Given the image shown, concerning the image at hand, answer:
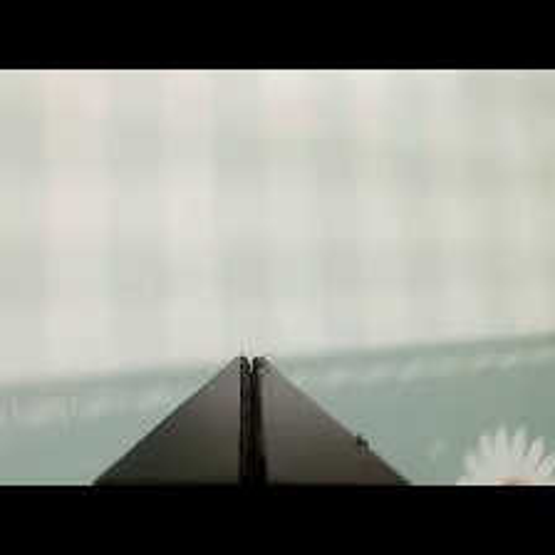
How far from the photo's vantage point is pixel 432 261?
486 millimetres

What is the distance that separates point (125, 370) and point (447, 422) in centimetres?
25.8

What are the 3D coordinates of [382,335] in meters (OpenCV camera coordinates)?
(0.097, 0.038, 0.465)

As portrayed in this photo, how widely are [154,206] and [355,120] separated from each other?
0.184 meters

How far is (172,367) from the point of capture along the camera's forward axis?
40.3 centimetres

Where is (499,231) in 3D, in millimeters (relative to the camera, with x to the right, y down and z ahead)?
(206, -48, 510)

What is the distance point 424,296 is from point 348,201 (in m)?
0.099

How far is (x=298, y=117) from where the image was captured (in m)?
0.463

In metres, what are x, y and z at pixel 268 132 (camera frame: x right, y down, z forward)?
(0.008, -0.118, 0.452)

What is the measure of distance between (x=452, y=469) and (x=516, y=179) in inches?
10.12

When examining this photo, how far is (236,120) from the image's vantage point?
1.457 ft

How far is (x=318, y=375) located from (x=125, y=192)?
0.630 feet

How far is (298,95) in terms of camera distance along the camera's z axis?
0.467m

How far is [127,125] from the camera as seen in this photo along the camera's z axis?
413 millimetres

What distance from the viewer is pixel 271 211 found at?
444 millimetres

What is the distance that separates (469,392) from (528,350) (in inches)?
2.84

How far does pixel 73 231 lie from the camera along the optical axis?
1.273 feet

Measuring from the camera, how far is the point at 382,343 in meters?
0.465
